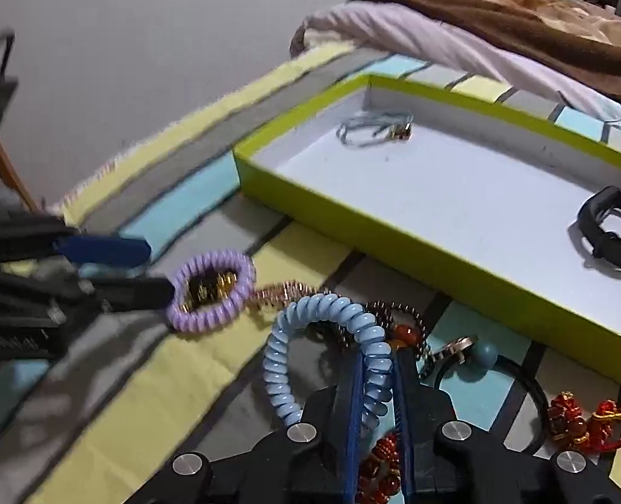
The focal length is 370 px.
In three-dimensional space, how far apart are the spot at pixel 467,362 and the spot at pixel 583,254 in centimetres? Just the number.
10.2

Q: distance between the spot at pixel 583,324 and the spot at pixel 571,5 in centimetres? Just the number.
145.2

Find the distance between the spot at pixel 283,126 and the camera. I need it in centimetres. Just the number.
24.9

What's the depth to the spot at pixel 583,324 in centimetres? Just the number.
11.4

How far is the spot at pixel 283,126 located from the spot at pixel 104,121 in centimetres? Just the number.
117.2

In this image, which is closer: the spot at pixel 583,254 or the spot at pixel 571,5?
spot at pixel 583,254

